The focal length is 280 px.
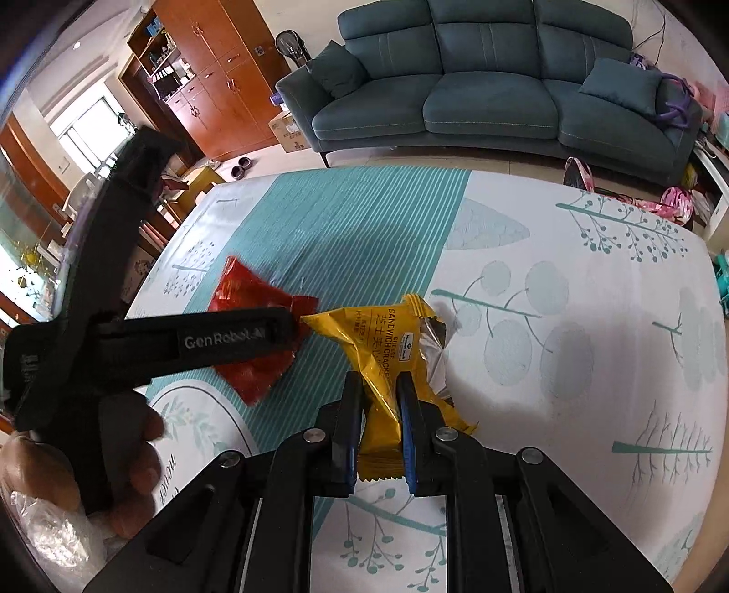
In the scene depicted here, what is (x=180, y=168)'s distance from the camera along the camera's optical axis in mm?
2690

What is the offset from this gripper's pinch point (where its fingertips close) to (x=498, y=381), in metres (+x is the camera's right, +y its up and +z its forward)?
(0.062, 0.001, 0.004)

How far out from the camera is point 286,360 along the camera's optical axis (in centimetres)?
16.7

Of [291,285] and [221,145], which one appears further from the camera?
[221,145]

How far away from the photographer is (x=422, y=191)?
214 mm

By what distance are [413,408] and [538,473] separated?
0.156ft

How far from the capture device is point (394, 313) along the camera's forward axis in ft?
0.439

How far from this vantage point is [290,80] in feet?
3.273

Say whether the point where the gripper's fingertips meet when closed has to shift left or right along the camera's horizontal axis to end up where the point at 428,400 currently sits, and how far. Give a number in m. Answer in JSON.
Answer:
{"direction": "right", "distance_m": 0.022}

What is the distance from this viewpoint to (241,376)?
15.8 centimetres

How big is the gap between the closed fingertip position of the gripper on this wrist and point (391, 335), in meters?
0.027

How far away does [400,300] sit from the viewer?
17.2 centimetres

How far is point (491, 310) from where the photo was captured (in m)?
0.152

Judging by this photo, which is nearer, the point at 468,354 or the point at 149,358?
the point at 149,358

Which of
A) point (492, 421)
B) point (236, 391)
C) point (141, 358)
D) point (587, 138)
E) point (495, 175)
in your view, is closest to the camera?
point (141, 358)

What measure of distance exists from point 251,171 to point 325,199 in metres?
2.173

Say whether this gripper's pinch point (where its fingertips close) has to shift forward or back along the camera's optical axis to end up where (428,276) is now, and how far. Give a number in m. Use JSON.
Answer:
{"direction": "forward", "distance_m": 0.045}

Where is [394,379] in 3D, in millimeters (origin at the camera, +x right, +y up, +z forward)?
(8, -30, 122)

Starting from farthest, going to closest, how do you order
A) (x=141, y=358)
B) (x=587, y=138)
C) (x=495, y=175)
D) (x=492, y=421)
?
(x=587, y=138), (x=495, y=175), (x=492, y=421), (x=141, y=358)

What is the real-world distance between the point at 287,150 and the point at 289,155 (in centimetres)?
5.6

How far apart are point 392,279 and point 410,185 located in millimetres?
97

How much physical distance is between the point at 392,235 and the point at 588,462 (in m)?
0.194

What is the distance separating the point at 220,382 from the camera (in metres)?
0.182

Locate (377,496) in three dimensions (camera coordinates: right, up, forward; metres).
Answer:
(0.001, -0.094, 0.121)

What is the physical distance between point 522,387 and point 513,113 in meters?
1.169

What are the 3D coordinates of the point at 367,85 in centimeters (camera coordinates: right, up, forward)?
(-4.7, 127.3, 119.1)

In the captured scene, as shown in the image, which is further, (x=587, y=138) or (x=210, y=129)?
(x=210, y=129)
